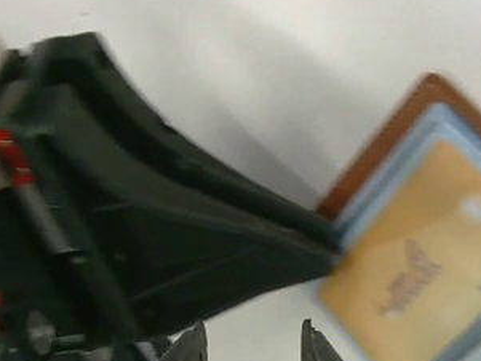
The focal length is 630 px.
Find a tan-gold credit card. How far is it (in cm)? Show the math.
Position in the image: (451, 245)
Opposite edges: (378, 217), (478, 318)
Span in pixels = √((478 - 378)² + (318 - 217)²) = 142 px
Physical span ≈ 5.3 cm
Depth = focal length · physical span / span in pixels = 630 · 5.3 / 142 = 23.5 cm
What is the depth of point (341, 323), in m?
0.260
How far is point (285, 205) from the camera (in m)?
0.241
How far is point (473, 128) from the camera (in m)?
0.221
